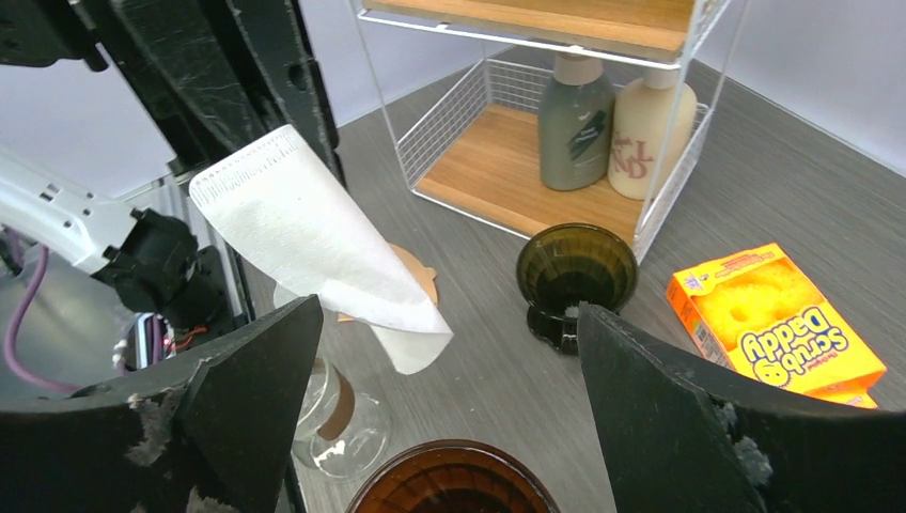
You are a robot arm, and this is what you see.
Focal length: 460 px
Is the dark dripper located at the right of the gripper, in this picture? Answer: Yes
How far is the filter displaced sideways from the gripper fingers, in cm? Answer: 4.1 left
how far ahead along the gripper direction is the filter
I need it in cm. Answer: 1.3
Project the fingertip-to-dark dripper vector onto the approach axis: how long is it, in cm? Answer: 20.3
